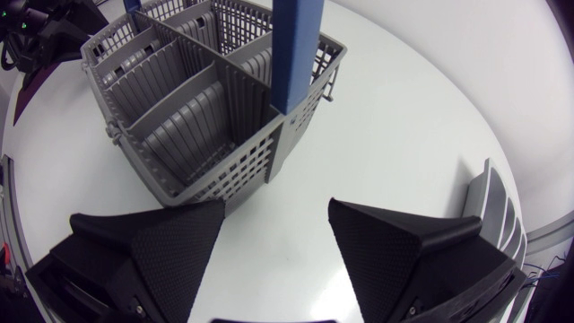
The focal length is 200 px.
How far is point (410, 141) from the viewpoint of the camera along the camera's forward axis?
0.821 feet

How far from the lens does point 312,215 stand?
0.193m

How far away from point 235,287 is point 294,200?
10.4cm

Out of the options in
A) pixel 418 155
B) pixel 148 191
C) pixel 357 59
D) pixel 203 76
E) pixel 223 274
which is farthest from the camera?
pixel 357 59

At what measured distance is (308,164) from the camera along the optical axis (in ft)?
0.710

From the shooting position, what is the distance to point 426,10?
0.977ft

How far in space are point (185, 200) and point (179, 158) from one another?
3.59 inches

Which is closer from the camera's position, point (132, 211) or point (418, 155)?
point (132, 211)

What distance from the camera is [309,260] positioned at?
0.566 ft

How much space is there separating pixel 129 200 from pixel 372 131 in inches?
11.98

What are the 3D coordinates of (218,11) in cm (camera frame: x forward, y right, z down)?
(19.1, -7.1, -16.5)

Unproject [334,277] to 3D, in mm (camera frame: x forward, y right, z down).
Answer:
(166, 54, 123)

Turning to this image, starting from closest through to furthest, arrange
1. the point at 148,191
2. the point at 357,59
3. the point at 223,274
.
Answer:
1. the point at 223,274
2. the point at 148,191
3. the point at 357,59

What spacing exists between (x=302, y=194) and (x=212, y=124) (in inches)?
4.33

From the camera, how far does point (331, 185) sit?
20.9cm

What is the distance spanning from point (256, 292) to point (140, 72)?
225mm

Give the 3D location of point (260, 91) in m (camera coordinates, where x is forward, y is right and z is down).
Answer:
(0.123, -0.011, -0.037)

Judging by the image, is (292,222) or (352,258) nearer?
(352,258)

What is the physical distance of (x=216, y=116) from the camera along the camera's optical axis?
16.5 centimetres

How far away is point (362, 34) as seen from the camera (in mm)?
365

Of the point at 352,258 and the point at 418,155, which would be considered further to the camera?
the point at 418,155

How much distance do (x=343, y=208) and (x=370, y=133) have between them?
7.24 inches

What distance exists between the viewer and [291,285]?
160 millimetres
